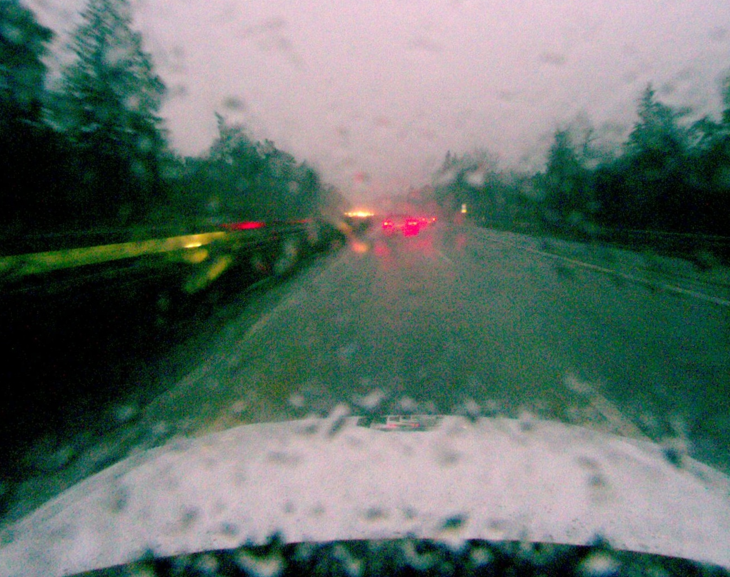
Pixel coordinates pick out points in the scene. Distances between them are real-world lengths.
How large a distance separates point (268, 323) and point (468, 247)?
72.7m

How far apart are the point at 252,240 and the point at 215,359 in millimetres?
8626

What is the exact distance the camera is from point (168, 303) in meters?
7.87

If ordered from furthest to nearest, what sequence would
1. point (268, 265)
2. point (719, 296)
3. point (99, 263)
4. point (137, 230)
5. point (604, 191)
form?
point (604, 191) > point (268, 265) > point (719, 296) > point (137, 230) > point (99, 263)

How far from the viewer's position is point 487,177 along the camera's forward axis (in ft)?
251

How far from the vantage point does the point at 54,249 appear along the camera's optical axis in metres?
6.42

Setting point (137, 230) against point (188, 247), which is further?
point (188, 247)

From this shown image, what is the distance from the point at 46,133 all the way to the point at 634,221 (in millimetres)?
41333

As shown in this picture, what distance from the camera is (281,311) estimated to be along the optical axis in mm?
8647

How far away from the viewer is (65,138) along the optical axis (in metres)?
40.4

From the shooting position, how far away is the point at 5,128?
37.0m

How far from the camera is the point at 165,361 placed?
609 cm

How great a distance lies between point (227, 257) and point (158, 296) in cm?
375

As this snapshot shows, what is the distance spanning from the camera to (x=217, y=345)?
6.68 metres

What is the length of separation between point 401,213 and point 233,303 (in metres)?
16.9

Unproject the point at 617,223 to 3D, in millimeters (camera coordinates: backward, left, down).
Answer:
(-33330, -16079, -4087)

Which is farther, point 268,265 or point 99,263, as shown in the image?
point 268,265

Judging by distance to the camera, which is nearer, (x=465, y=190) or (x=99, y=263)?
(x=99, y=263)

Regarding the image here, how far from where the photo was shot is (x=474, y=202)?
7754 cm

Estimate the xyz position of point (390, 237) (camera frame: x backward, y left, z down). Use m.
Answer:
(-25.69, -1.24, -2.44)

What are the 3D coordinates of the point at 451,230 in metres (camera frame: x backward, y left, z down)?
(-78.65, -12.71, -8.51)

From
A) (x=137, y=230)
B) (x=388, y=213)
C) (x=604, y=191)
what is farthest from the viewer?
(x=604, y=191)

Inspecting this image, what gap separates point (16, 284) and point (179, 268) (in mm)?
3289
